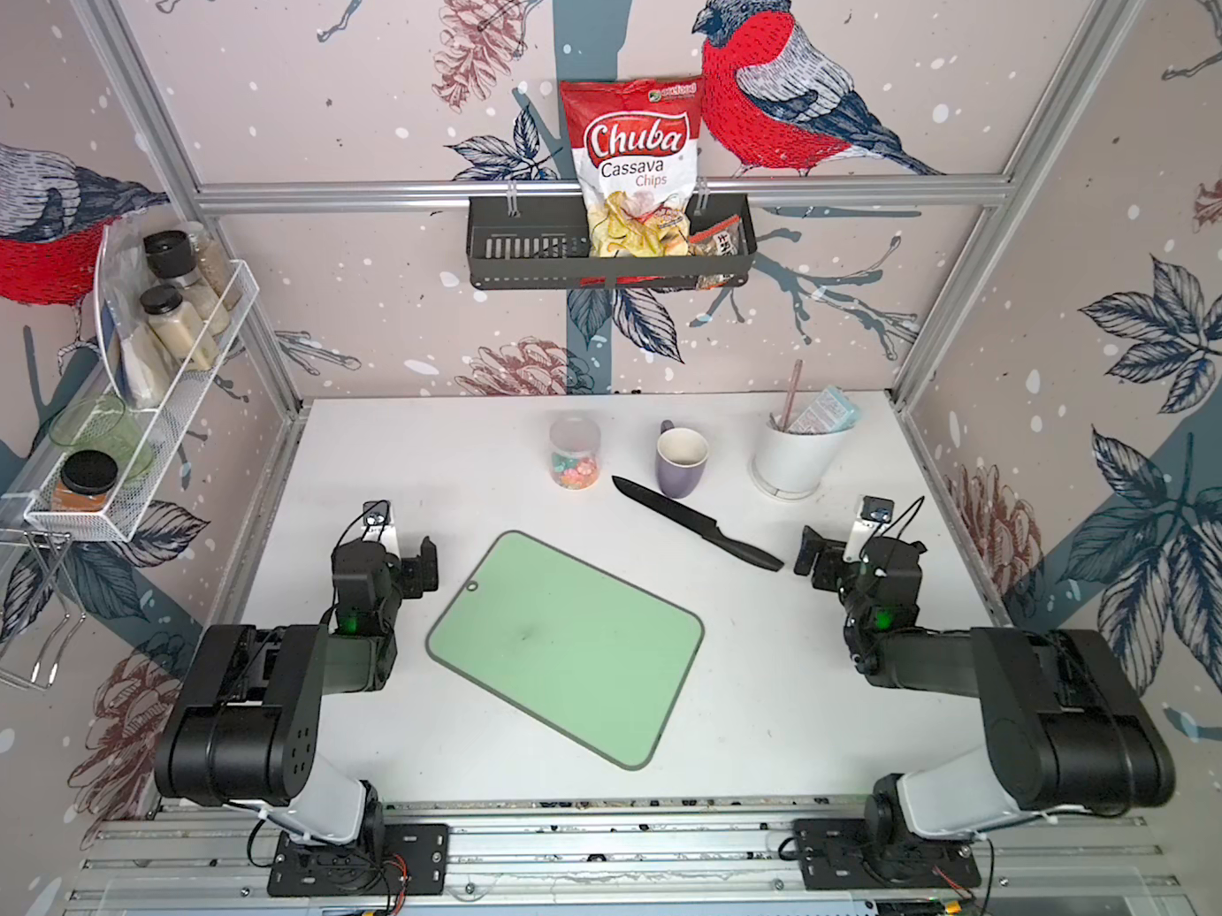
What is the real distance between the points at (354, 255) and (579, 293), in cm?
38.1
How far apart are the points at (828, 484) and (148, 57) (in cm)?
115.4
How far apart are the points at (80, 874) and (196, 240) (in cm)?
77.7
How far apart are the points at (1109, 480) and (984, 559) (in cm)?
27.8
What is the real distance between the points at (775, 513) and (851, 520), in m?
0.12
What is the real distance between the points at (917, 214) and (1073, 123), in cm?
21.0
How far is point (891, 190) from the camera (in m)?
0.94
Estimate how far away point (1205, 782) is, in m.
0.69
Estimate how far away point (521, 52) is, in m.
0.84
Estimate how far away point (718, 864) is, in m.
0.75
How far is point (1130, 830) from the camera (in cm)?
77.6
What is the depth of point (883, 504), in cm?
82.3
